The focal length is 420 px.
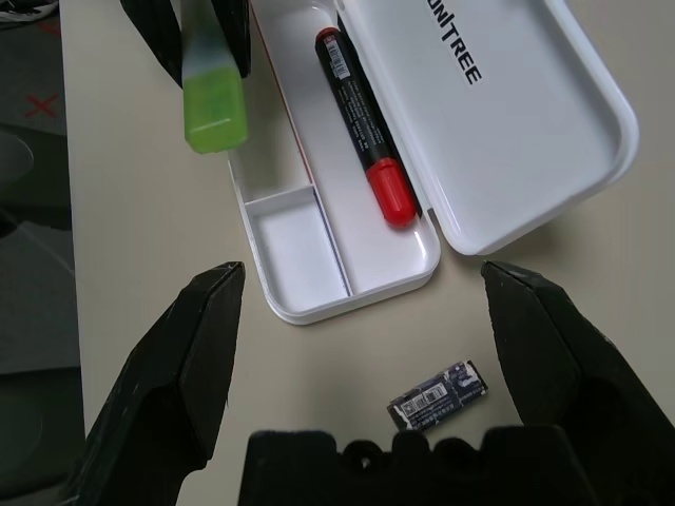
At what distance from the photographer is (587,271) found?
208mm

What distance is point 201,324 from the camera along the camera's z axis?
8.9 cm

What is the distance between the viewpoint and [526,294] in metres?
0.096

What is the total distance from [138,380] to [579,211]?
22.5cm

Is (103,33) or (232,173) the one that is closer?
(232,173)

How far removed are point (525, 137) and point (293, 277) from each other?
0.119m

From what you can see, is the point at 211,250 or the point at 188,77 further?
the point at 211,250

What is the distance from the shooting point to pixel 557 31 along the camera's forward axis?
149 millimetres

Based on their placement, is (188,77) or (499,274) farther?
(188,77)

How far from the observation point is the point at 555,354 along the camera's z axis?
0.083 metres

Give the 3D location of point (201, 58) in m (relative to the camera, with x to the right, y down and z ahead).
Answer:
(-0.057, -0.086, 0.182)

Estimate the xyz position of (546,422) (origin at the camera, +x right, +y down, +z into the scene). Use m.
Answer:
(0.044, 0.035, 0.084)

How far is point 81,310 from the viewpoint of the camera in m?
0.202

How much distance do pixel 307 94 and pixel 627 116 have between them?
159 mm

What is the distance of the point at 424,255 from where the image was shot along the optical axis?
20.8cm

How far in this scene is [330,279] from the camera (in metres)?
0.204

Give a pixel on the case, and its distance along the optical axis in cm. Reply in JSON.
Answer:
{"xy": [355, 305], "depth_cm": 20.0}

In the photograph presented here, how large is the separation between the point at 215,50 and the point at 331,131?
0.241 ft
